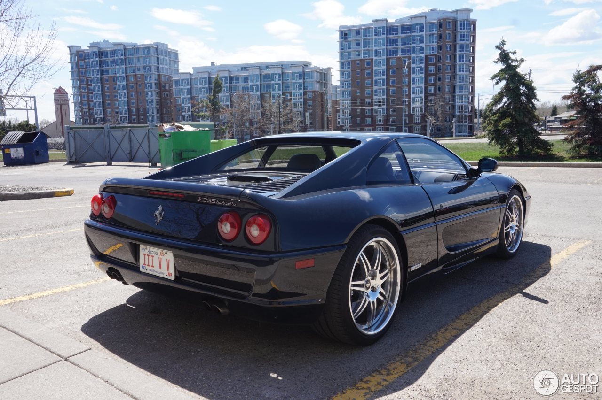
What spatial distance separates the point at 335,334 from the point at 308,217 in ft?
2.43

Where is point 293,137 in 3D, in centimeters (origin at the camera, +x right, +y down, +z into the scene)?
(-7, -53, 414)

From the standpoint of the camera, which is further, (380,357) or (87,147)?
(87,147)

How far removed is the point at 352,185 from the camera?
10.8 feet

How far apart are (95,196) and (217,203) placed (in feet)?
4.41

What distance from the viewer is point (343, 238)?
286 centimetres

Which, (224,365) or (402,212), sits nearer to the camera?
(224,365)

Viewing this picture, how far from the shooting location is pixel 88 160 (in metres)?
28.8

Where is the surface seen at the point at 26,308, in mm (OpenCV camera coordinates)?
(-2083, 826, 3703)

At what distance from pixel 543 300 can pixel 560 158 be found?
2010 centimetres

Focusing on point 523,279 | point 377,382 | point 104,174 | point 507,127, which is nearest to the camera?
point 377,382

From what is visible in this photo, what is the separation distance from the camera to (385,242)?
3.17 meters

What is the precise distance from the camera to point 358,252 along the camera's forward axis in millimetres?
2930

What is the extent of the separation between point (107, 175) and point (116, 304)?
16.2m

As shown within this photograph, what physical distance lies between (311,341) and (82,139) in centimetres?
2912

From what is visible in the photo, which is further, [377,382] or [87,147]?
[87,147]

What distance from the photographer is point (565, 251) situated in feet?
17.7

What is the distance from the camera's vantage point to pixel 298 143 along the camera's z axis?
4.07 m

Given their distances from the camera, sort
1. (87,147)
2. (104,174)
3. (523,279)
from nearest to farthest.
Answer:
1. (523,279)
2. (104,174)
3. (87,147)

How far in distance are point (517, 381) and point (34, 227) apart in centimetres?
675

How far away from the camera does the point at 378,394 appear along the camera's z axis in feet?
8.14

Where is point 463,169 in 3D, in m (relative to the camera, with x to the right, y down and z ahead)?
(1.52, -0.29, 4.59)

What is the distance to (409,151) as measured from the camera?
399cm
